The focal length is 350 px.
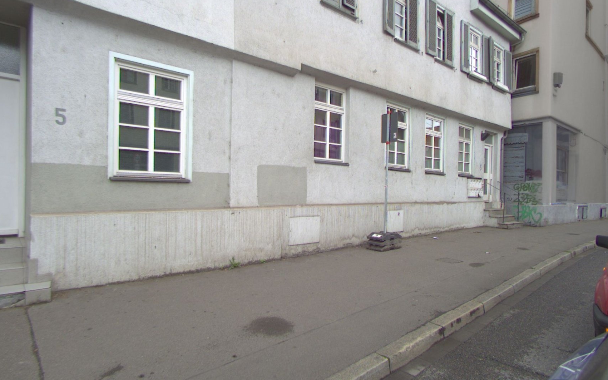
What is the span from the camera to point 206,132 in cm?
571

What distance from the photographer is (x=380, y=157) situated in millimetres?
8899

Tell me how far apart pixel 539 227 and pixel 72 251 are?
13982 mm

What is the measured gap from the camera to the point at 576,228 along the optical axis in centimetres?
1268

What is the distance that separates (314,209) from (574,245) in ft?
22.7

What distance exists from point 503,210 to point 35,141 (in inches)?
553

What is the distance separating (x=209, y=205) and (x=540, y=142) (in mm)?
13301

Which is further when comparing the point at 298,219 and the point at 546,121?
the point at 546,121

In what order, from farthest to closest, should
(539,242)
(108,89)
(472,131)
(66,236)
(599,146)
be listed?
(599,146) > (472,131) > (539,242) > (108,89) > (66,236)

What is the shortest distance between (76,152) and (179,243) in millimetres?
1816

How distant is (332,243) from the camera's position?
754 cm

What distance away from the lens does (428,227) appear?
1022 cm

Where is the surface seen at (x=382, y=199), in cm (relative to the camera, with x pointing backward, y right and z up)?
(-891, 193, -23)

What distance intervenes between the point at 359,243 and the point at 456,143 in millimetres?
5559

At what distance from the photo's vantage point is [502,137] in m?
13.9

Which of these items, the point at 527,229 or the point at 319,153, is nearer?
the point at 319,153

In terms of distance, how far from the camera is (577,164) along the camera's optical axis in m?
15.3

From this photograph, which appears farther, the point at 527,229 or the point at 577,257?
the point at 527,229

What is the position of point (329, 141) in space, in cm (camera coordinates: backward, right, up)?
(-782, 56, 102)

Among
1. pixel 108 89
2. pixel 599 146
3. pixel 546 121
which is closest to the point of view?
pixel 108 89

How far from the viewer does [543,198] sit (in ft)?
45.0

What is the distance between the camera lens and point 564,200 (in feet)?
48.5

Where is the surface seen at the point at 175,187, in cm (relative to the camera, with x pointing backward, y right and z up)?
(-536, -197, 3)
